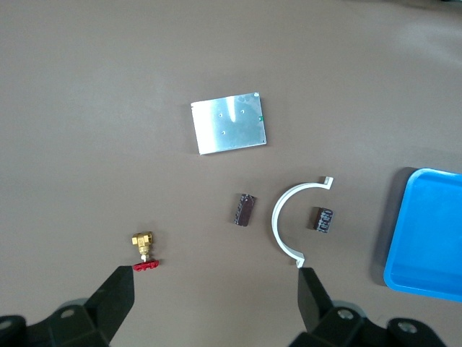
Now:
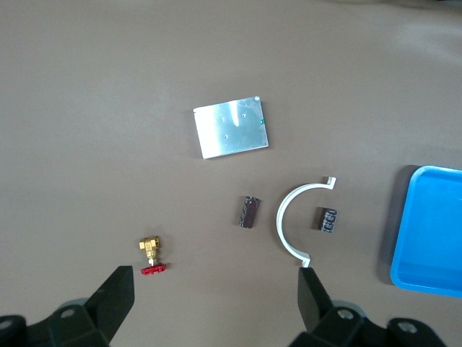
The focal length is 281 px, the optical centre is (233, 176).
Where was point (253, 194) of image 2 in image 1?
[249, 191]
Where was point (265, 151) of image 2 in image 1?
[262, 148]
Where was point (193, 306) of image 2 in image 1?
[185, 303]
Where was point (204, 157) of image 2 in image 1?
[201, 152]
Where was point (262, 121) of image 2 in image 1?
[261, 118]
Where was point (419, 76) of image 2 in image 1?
[420, 77]
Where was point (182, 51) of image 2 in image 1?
[181, 43]
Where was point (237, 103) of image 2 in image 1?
[236, 98]
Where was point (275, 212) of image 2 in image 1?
[271, 210]
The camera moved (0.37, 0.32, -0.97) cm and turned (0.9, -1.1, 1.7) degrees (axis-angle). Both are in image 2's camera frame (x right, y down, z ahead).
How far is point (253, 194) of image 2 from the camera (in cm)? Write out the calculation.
Match in image 1: (249, 191)
Lens distortion: small
With the camera's turn undone = (249, 191) rotated by (-0.9, 1.1, -1.7) degrees = (255, 195)
Shift in x = 255 - 253 = 2 px, too small to triangulate
Depth ≈ 59.4 cm
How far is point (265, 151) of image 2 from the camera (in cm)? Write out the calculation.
Match in image 1: (262, 148)
Lens distortion: small
With the camera's turn undone = (262, 148) rotated by (-0.9, 1.1, -1.7) degrees = (267, 151)
Shift in x = 267 - 265 = 2 px, too small to triangulate
Depth ≈ 58.6 cm
